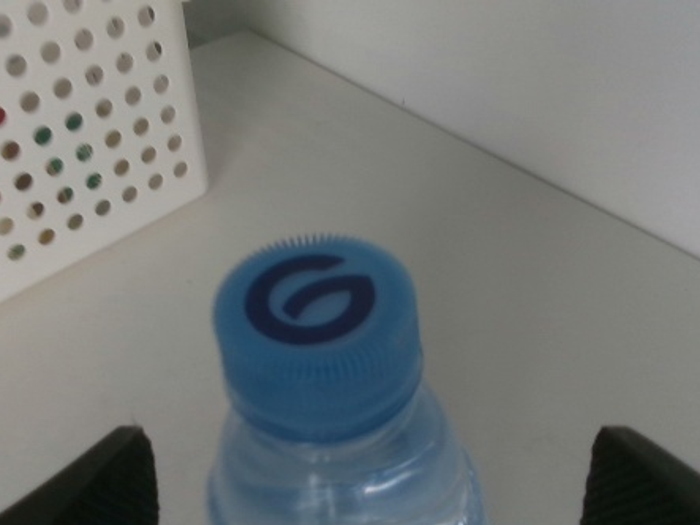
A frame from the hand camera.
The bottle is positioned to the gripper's left.
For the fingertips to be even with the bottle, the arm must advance 24 centimeters.
